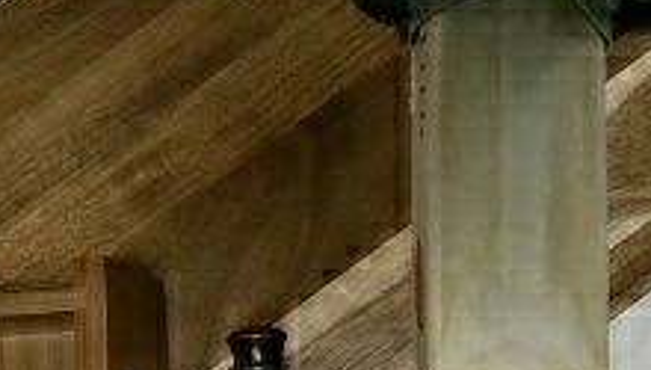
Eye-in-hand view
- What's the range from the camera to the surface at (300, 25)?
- The camera is separated from the surface at (300, 25) by 18.0 inches.
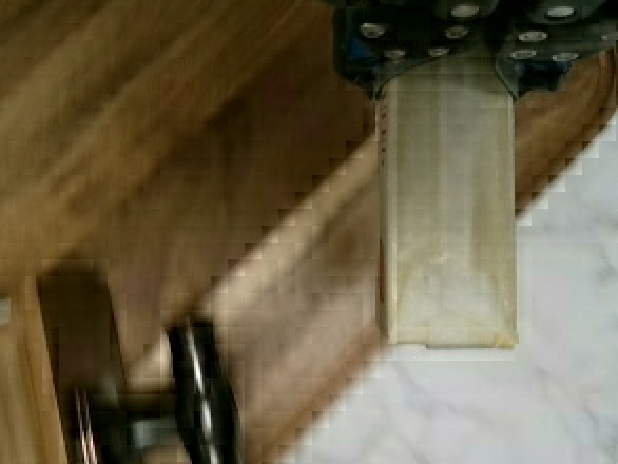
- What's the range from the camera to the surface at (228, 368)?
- The camera is separated from the surface at (228, 368) by 14.4 inches.
